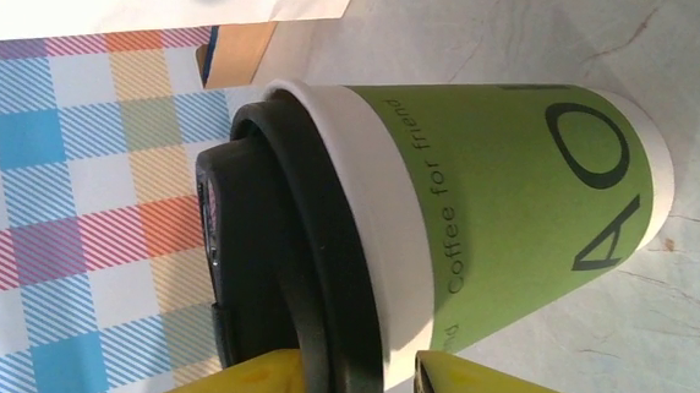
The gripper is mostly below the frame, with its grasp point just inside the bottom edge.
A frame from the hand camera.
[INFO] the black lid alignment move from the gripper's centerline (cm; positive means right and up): [-1, 2]
